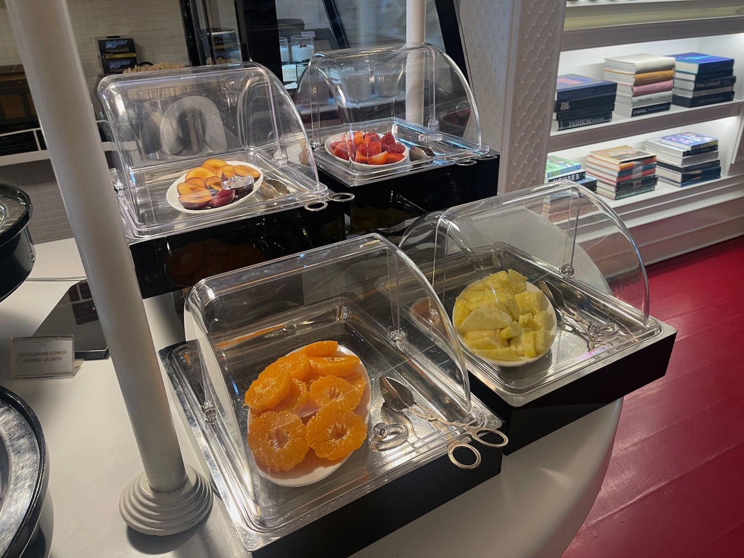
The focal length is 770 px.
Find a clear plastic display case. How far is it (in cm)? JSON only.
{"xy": [556, 277], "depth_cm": 106.1}
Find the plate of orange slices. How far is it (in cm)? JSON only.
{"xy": [308, 413], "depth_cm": 81.5}
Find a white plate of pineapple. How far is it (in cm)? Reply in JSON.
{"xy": [505, 319], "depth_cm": 93.8}
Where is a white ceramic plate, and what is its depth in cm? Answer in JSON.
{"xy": [313, 461], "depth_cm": 77.8}
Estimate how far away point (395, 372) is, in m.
0.92
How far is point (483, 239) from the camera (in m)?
1.07
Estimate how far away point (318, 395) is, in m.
0.82
